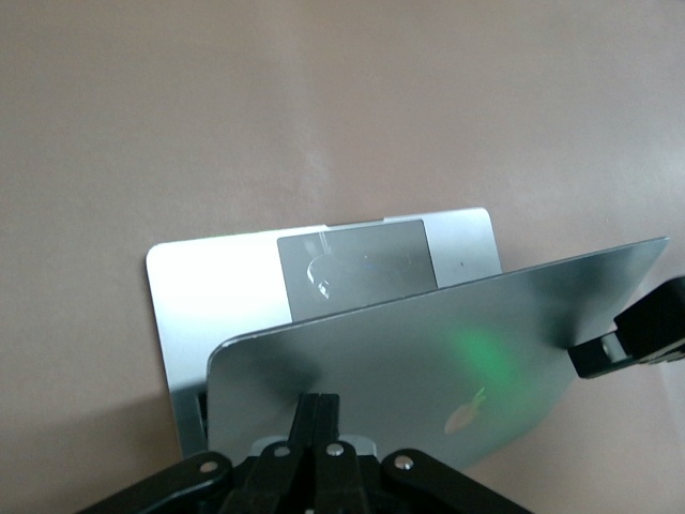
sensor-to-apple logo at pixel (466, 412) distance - 26.7 cm
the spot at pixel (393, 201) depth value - 35.4 cm
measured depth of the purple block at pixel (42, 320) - Purple block not visible
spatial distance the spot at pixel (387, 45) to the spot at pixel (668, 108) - 55.9 cm
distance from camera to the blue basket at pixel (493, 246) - Not in the image
